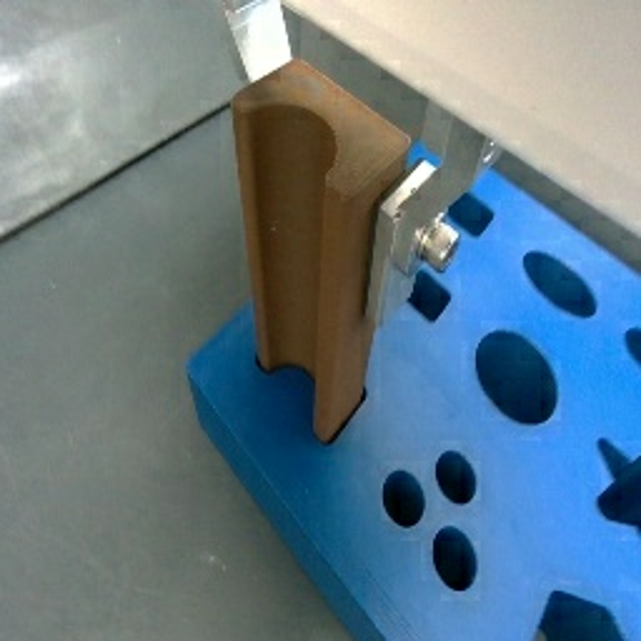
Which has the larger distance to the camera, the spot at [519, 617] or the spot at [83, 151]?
The spot at [83, 151].
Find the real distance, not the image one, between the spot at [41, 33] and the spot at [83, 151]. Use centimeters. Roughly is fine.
7 centimeters.
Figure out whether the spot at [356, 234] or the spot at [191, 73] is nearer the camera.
The spot at [356, 234].
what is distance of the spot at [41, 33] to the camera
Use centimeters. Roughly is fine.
28 centimeters.
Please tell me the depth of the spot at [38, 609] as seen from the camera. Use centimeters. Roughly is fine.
18 centimeters.
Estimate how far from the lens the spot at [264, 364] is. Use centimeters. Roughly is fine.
19 centimeters.
